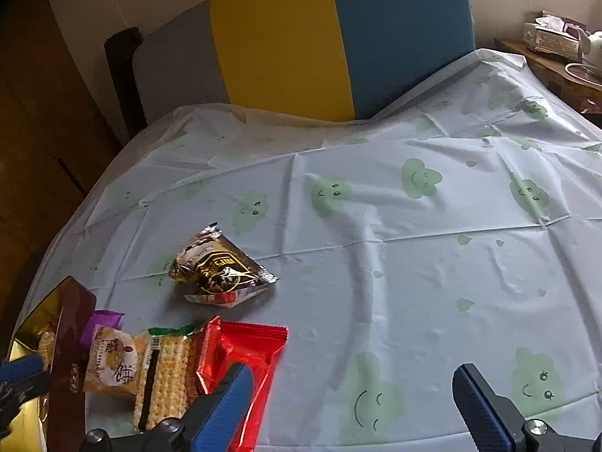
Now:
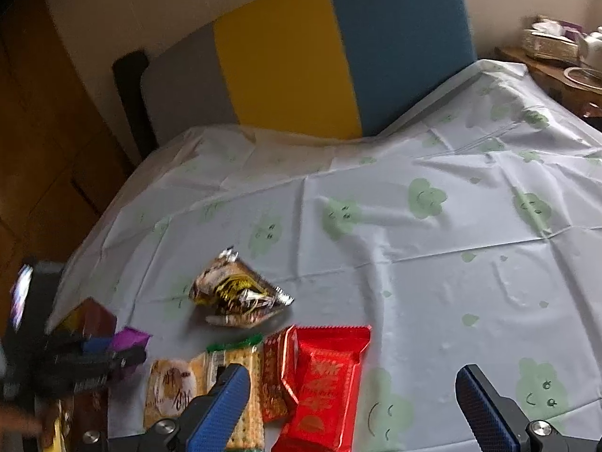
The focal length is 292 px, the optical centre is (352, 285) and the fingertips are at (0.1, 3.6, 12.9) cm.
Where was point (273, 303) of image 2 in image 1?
[256, 281]
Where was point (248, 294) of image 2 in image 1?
[230, 271]
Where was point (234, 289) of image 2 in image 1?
[216, 266]
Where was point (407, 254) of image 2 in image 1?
[399, 234]
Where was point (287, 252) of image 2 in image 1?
[273, 229]
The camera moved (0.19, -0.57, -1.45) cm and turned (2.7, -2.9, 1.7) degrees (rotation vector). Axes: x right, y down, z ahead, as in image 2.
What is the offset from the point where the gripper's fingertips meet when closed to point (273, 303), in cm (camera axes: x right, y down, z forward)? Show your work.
Same point in image 1: (256, 281)
Lens distortion: small
Without the rotation = (256, 281) rotated by (-2.7, 2.9, -1.7) degrees = (272, 297)
Parallax in y = 297 - 303 = -6 px, too small to triangulate
Estimated depth ~ 25.1 cm
Right of the camera ~ -7.0 cm
Down from the camera ~ 1.6 cm
Offset = (right, down, depth) - fingertips = (-7.0, 1.6, 25.1) - (0.1, 3.6, 12.9) = (-7.1, -2.0, 12.2) cm
Between the fingers? no
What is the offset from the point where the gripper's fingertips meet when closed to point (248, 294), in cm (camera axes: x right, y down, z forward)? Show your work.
Same point in image 1: (230, 271)
Lens distortion: small
Without the rotation = (230, 271) rotated by (-2.7, 2.9, -1.7) degrees = (247, 288)
Parallax in y = 288 - 294 = -6 px, too small to triangulate
Estimated depth ~ 24.5 cm
Right of the camera ~ -9.2 cm
Down from the camera ~ 0.8 cm
Offset = (right, down, depth) - fingertips = (-9.2, 0.8, 24.5) - (0.1, 3.6, 12.9) = (-9.3, -2.8, 11.6) cm
Between the fingers? no
